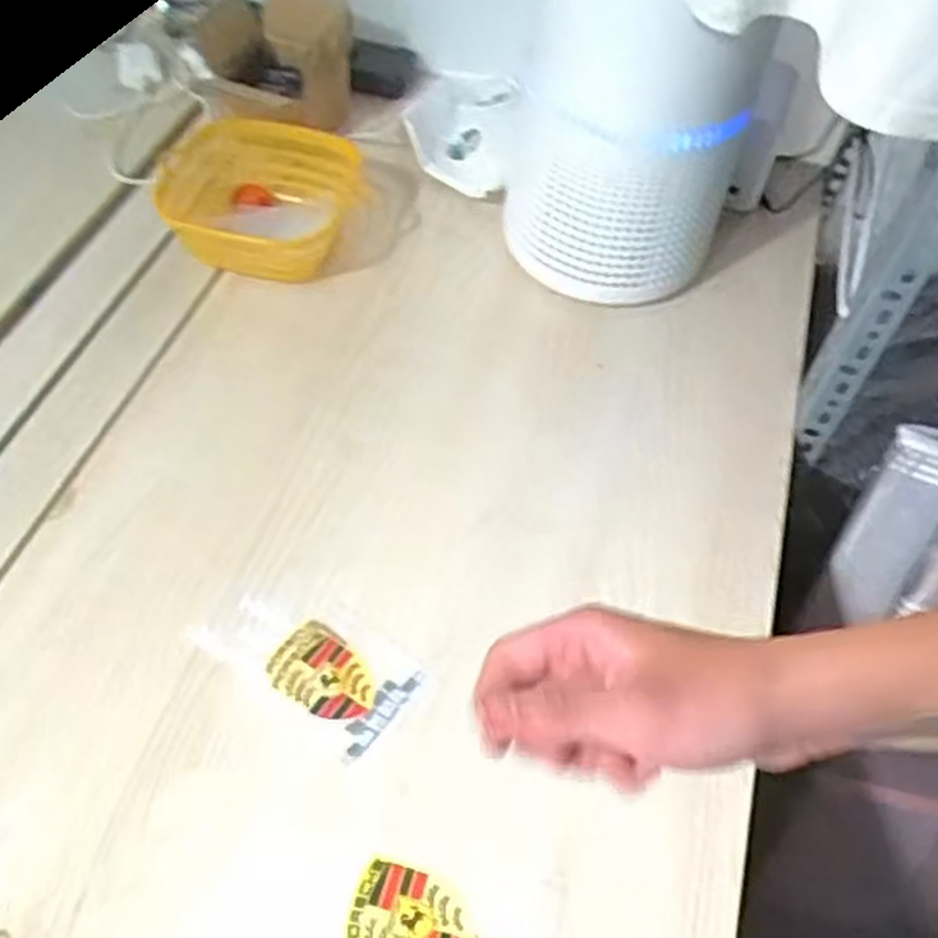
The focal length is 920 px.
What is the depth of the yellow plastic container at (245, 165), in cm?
86.0
